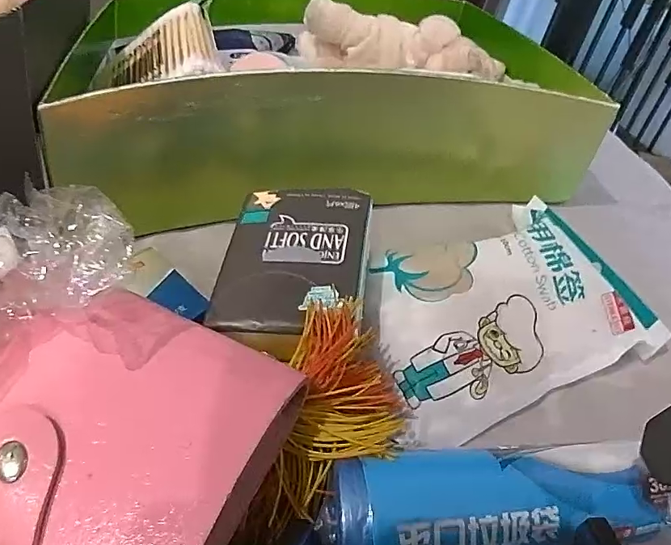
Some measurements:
The spot at (375, 335) has a depth from the camera of 16.5 cm.
The picture puts the spot at (556, 496) at a depth of 10.4 cm.
Relative to the camera, the spot at (141, 354) sits at a depth of 11.5 cm.
Measured from the camera, the farther of the spot at (29, 426) and the spot at (291, 347) is the spot at (291, 347).
Looking at the spot at (495, 113) and the spot at (54, 408), the one further back is the spot at (495, 113).
The real-world distance between the spot at (29, 426) and the spot at (495, 113) is approximately 21.3 cm.
